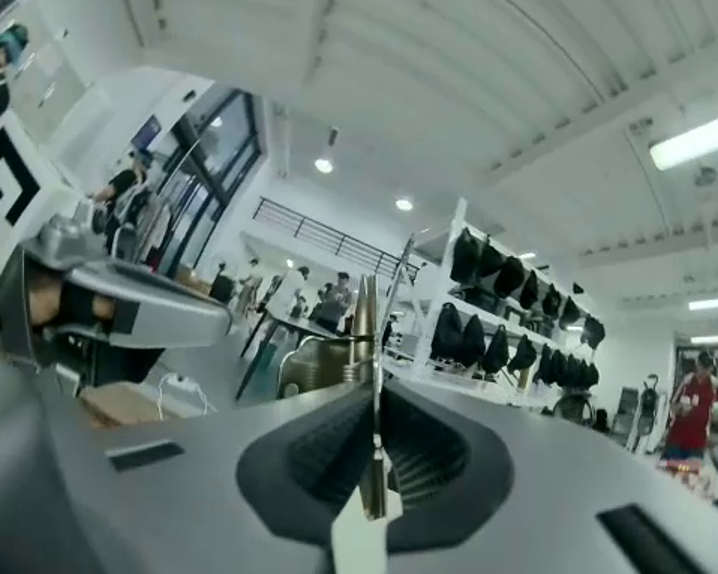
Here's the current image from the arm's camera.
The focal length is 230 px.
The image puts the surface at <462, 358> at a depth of 3.3 ft.
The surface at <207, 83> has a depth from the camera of 7.5 ft.
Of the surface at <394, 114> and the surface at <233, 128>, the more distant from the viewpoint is the surface at <233, 128>.
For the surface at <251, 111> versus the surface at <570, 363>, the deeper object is the surface at <251, 111>.
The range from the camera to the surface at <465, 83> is 3.8 ft.
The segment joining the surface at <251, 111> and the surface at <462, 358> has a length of 21.3 ft.
